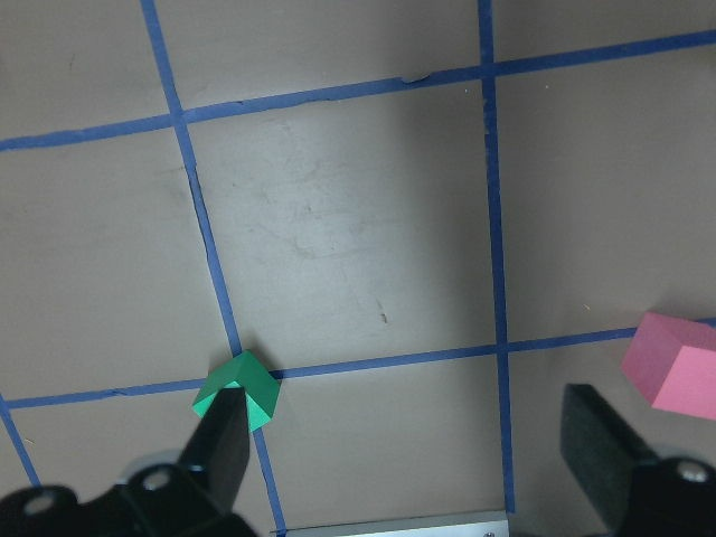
How far from the surface at column 95, row 41 is the surface at column 247, row 278? Roughly is fine.
212 mm

What distance is the surface at column 107, row 397 from the camera at? Roughly is fine.
497 mm

Camera-to-surface at column 247, row 278 range? Roughly is fine.
452 mm

Compute the depth of the surface at column 621, row 328 in camera coordinates. Roughly is fine.
466 mm

Please report the distance between the lens and the surface at column 278, row 324. Roughly is fine.
468 mm

